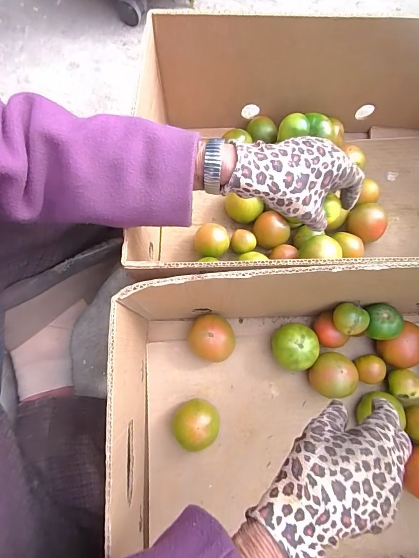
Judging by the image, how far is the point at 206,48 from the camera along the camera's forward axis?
44.6 cm

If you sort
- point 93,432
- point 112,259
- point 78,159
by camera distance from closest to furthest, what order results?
point 78,159 < point 93,432 < point 112,259

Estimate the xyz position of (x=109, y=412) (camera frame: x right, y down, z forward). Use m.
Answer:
(-0.085, 0.115, 0.279)

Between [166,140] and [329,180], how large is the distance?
148mm

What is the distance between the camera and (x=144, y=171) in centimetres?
26.9

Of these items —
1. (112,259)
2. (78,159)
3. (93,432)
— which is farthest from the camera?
(112,259)

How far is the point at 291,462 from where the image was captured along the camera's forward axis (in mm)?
245

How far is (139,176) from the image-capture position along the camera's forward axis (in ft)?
0.886

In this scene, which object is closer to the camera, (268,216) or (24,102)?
(24,102)

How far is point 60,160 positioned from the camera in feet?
0.854

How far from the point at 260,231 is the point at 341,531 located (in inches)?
14.83

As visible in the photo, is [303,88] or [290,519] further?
[303,88]

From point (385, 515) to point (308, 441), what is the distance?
69 mm

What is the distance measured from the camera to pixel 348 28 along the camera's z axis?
16.11 inches

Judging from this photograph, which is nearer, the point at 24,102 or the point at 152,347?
the point at 24,102

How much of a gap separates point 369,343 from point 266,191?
0.333 m

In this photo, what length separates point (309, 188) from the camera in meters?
0.280

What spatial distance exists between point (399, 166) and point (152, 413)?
587 millimetres

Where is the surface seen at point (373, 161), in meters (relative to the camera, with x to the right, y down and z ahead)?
(0.299, -0.215, 0.575)

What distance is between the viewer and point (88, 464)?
0.405m

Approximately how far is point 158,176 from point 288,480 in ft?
0.841

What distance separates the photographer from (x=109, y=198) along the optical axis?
276 millimetres

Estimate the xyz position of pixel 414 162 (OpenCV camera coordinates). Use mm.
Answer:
(365, -209, 559)
